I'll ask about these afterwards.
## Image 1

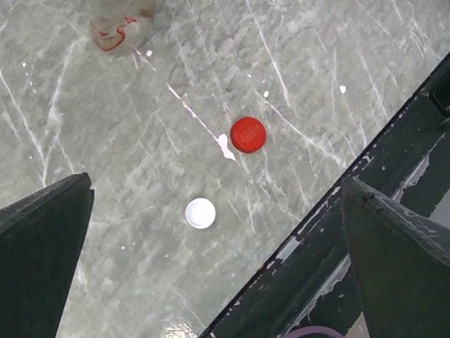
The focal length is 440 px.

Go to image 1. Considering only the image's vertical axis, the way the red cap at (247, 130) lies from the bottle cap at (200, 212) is up.
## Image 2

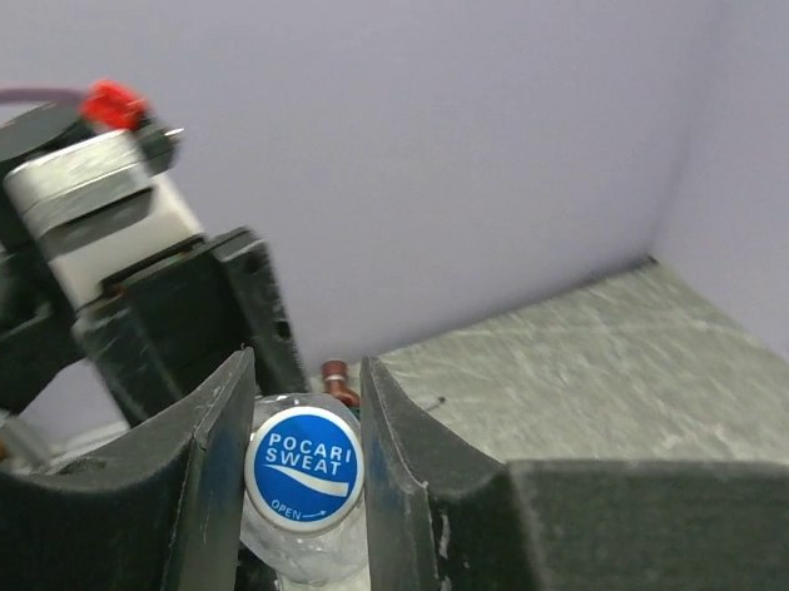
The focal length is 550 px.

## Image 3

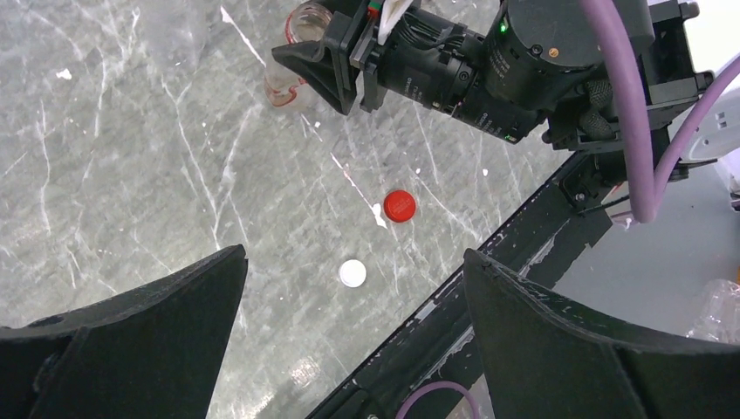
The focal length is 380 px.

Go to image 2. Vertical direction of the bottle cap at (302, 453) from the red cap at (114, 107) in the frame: down
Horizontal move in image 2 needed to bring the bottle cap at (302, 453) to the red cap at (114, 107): left.
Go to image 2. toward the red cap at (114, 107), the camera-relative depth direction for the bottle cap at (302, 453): farther
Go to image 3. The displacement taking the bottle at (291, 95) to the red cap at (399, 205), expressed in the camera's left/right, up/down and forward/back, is 12.2 cm to the right, 11.9 cm down and 6.0 cm forward.
